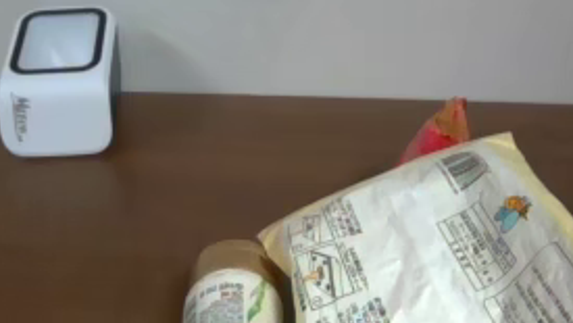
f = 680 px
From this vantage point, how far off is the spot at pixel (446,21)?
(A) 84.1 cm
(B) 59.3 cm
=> B
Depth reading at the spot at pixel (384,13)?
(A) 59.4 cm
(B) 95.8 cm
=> A
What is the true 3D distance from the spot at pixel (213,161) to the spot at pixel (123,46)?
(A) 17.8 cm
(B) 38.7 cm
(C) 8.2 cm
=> A
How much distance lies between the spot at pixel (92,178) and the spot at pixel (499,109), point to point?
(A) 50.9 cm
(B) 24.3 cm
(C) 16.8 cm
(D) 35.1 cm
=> D
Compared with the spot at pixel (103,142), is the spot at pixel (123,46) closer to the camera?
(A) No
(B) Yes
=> A
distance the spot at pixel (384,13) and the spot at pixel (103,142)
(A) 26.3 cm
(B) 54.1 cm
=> A
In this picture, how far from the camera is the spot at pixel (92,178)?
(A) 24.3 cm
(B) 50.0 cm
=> B
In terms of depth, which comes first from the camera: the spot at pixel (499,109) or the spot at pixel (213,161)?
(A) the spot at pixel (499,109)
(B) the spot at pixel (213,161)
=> B
